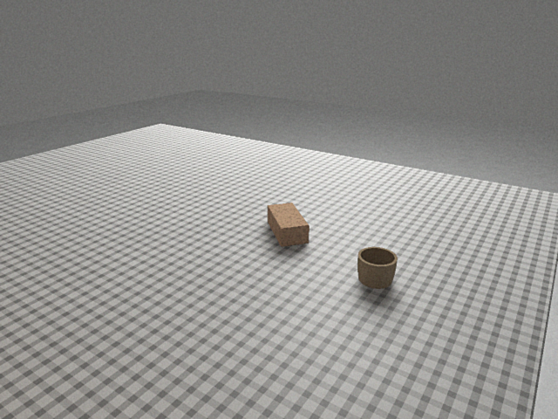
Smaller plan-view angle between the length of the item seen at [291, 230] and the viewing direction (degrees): 14
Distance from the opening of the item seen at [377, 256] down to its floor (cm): 2.9
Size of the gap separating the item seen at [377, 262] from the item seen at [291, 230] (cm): 9.2
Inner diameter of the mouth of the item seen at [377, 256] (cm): 3.8
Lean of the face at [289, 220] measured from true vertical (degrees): 90
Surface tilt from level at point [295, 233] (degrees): 90
